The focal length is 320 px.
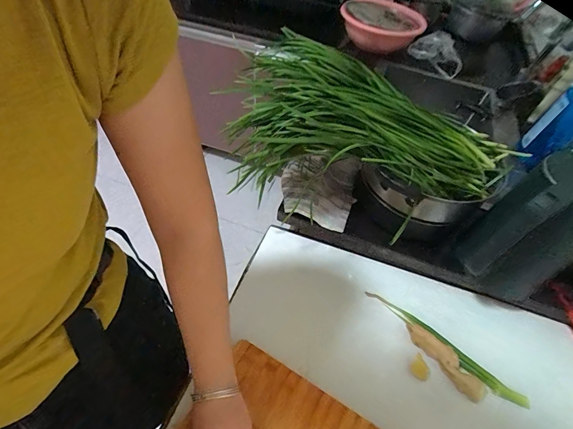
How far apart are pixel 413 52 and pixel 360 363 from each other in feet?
3.823

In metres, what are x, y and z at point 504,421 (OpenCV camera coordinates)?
(0.326, 0.311, 0.484)

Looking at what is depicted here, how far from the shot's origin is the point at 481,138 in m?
0.607

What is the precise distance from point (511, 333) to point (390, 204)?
31.2 centimetres

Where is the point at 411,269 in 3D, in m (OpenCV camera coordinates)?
(0.249, 0.110, 0.647)

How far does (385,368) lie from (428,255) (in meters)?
0.216

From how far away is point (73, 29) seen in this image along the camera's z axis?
19.7cm

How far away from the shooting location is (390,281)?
63.4cm

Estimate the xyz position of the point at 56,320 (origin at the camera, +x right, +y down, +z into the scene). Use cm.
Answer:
(-23.3, 10.8, 32.9)

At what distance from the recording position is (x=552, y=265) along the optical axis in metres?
0.478

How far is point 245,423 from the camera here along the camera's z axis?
1.323 ft

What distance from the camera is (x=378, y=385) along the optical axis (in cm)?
52.9

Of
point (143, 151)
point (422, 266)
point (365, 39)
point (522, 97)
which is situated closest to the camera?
point (143, 151)

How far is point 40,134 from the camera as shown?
7.86 inches

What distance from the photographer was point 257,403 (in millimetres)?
466

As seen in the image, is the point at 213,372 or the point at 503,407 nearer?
the point at 213,372

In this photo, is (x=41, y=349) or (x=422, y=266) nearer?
(x=41, y=349)

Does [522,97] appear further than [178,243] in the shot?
Yes

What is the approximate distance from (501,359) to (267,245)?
45.8 centimetres

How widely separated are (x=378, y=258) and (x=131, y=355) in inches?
18.44

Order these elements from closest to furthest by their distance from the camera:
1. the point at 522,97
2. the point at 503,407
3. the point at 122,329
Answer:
the point at 122,329 → the point at 503,407 → the point at 522,97

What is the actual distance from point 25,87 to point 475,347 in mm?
673

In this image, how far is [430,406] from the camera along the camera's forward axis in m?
0.499
